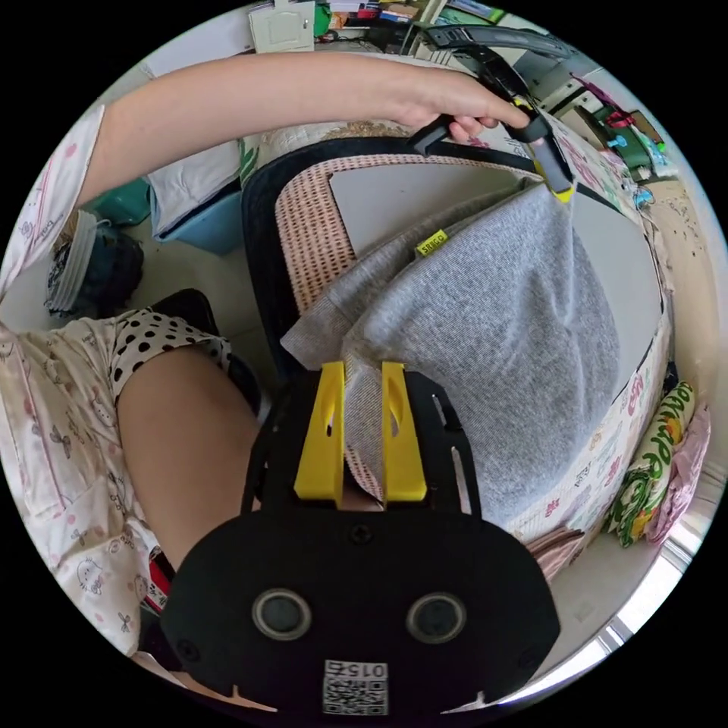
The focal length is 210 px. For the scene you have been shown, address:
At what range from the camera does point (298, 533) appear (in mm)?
44

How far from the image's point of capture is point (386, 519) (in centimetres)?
4.8
